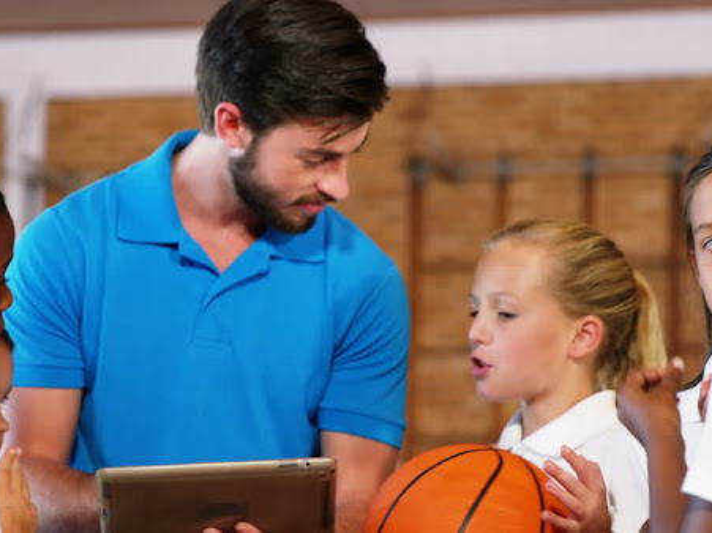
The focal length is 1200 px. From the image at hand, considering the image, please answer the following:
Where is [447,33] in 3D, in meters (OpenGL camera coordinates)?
(0.48, 1.22, -6.31)

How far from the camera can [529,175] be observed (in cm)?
645

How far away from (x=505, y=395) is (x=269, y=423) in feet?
1.54

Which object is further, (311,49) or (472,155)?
(472,155)

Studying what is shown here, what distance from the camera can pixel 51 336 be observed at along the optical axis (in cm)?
231

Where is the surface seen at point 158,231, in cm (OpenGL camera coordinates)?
(-39, 7, -240)

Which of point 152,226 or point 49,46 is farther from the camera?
point 49,46

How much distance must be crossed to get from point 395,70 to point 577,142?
1052 mm

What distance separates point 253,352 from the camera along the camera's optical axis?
2.36 m

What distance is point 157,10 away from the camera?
5987mm

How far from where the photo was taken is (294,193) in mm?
2340

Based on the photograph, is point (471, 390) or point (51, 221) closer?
point (51, 221)

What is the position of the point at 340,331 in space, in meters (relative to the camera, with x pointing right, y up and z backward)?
(-0.03, -0.13, -2.44)

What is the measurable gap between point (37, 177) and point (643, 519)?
17.1 ft

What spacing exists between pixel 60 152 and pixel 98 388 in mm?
4851

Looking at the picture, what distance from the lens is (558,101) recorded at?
21.3 feet

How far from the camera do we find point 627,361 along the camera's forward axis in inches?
97.3

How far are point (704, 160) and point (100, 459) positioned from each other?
129 cm

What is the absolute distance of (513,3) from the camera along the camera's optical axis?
591cm

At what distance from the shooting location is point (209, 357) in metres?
2.34

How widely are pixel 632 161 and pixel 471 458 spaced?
15.1 ft
